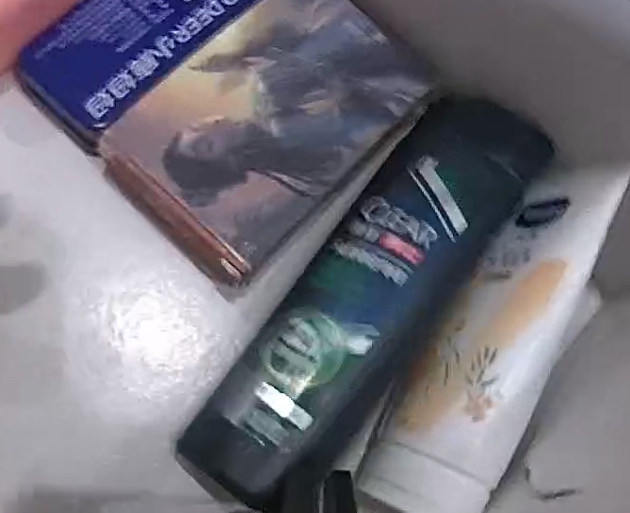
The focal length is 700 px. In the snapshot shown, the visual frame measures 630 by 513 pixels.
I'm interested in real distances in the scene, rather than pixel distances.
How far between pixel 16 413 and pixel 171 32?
133 millimetres

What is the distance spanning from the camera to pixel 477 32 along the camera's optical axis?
197 mm

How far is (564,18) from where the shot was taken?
6.70 inches

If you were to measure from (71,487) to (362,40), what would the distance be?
171 mm

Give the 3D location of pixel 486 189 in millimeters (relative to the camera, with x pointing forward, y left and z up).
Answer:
(204, -51, 21)

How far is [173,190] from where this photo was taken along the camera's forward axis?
0.206 meters

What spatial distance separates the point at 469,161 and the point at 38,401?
0.155 m

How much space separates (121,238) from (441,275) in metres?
0.105

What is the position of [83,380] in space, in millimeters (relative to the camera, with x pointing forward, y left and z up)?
(214, 75, -39)

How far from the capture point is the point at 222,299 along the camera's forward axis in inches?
8.96

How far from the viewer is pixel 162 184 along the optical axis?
8.10 inches

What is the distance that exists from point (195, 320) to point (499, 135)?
11.2 cm

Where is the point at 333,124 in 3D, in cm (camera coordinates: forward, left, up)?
(21.5, -0.6, 4.1)

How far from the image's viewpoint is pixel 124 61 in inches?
8.47

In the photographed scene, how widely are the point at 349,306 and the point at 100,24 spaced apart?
12.5cm

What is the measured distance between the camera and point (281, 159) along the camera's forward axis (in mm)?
212

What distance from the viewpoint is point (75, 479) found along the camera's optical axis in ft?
0.678

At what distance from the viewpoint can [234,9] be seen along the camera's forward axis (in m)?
0.222
